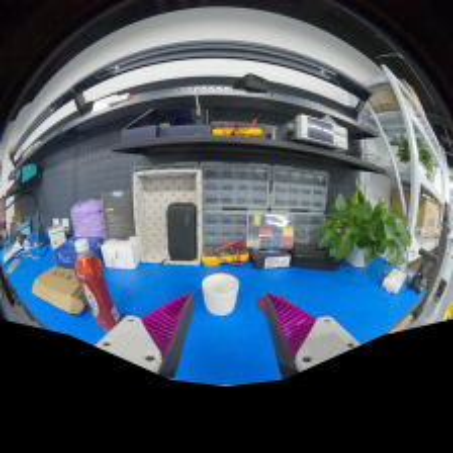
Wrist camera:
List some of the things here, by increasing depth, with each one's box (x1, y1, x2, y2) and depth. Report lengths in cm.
1. red ketchup bottle: [75, 239, 121, 332], 24.3 cm
2. white cup: [202, 273, 239, 315], 44.2 cm
3. blue box: [121, 125, 158, 144], 51.8 cm
4. white box: [101, 237, 142, 269], 55.9 cm
5. blue box: [158, 123, 212, 138], 57.0 cm
6. purple bag: [71, 200, 105, 239], 58.3 cm
7. black power bank: [168, 202, 196, 261], 59.8 cm
8. dark gray box: [101, 190, 135, 239], 60.4 cm
9. dark gray box: [251, 249, 291, 269], 62.6 cm
10. white pegboard bin: [133, 168, 202, 265], 64.2 cm

